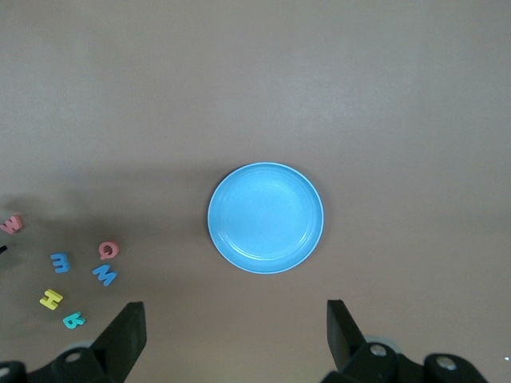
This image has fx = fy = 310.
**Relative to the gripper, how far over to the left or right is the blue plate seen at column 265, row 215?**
Right: 28 millimetres

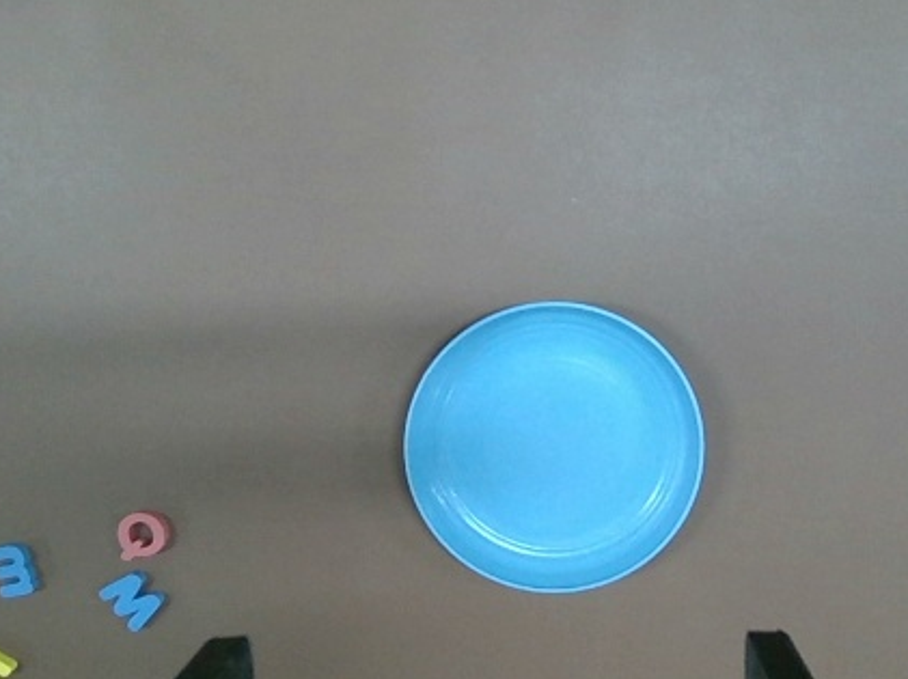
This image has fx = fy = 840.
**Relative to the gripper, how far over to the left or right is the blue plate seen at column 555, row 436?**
Right: 13 millimetres

